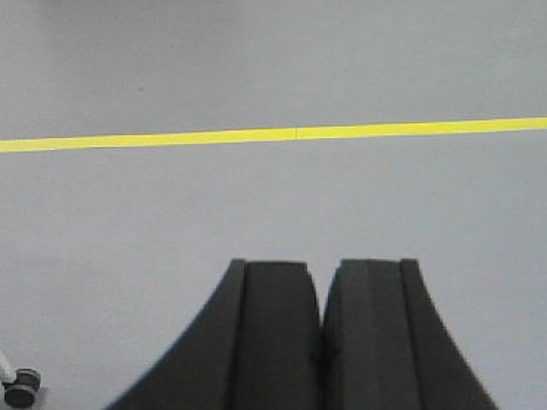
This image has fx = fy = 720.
Please verify whether the lens is less than 3 meters from the spot at pixel x=84, y=224. Return a boolean. True
How far back from the lens is the spot at pixel x=455, y=2, in m? 2.32
Distance from the spot at pixel x=249, y=163 to the spot at pixel x=162, y=52, in m? 0.69
The spot at pixel x=16, y=354 from the spot at pixel x=393, y=160, distance, in m? 0.86
